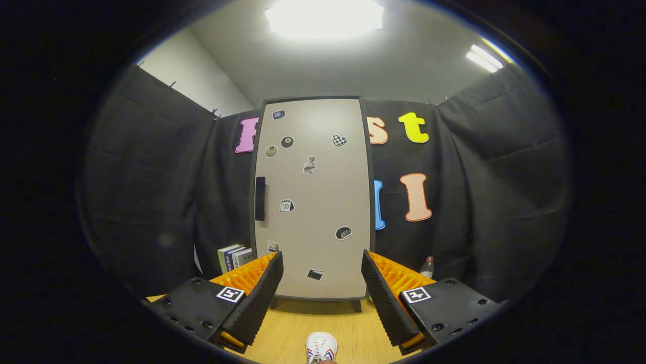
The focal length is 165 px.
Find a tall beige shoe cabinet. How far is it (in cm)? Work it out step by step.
Location: (313, 197)
Opposite edges: (250, 198), (374, 198)
Apparent span = 374 − 250 = 124 px
True span ≈ 37.5 cm
Distance from the camera = focal length × true span / apparent span = 165 × 37.5 / 124 = 49.9 cm
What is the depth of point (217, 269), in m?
0.89
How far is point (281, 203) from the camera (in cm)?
48.2
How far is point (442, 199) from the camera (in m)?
0.76
